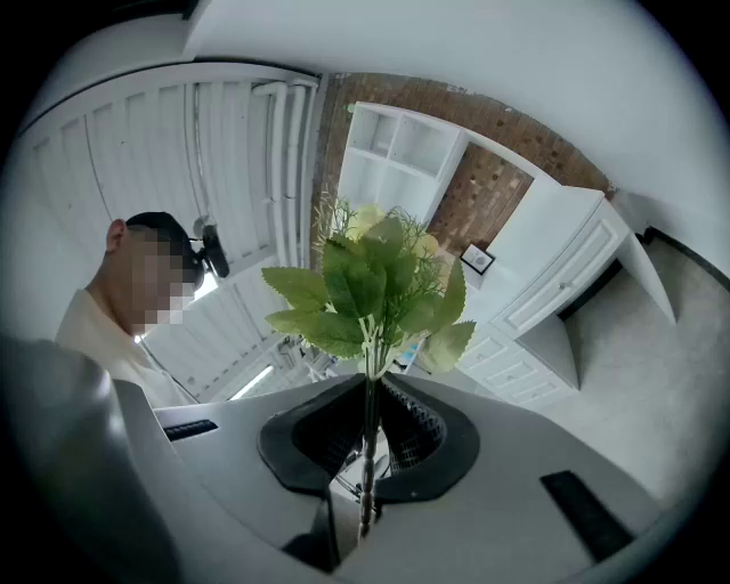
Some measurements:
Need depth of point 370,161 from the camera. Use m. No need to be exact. Its depth is about 1.09 m.
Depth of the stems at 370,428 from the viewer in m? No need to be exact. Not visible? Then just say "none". Looks like 0.09 m.
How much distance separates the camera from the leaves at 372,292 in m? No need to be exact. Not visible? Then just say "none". It's roughly 0.10 m from the lens.
